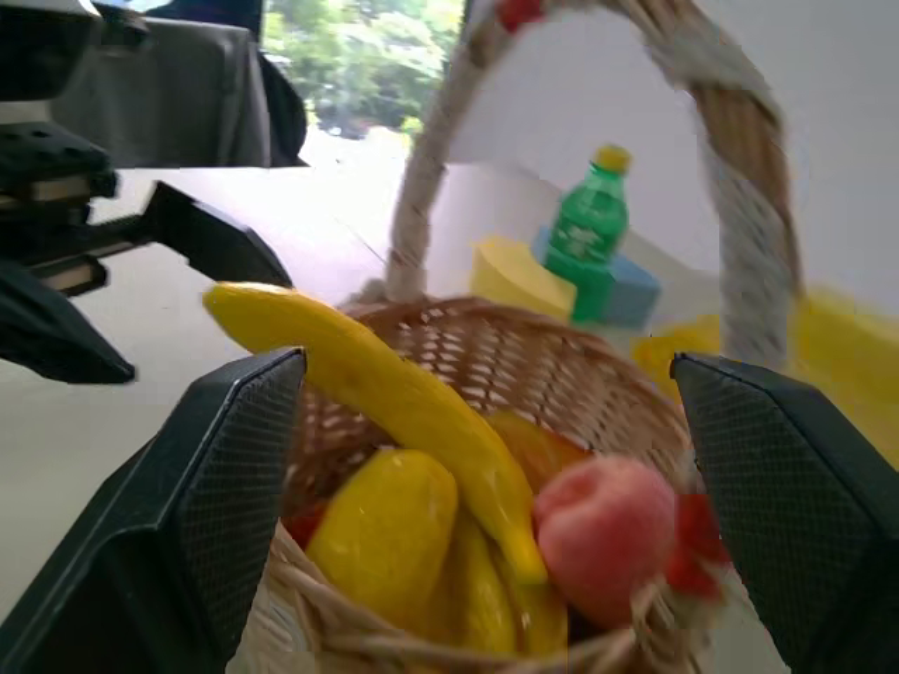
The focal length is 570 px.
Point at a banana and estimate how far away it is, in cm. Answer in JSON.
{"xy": [394, 393], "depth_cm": 22.5}
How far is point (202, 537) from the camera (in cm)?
6.3
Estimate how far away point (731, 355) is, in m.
0.127
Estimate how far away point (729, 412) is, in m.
0.086
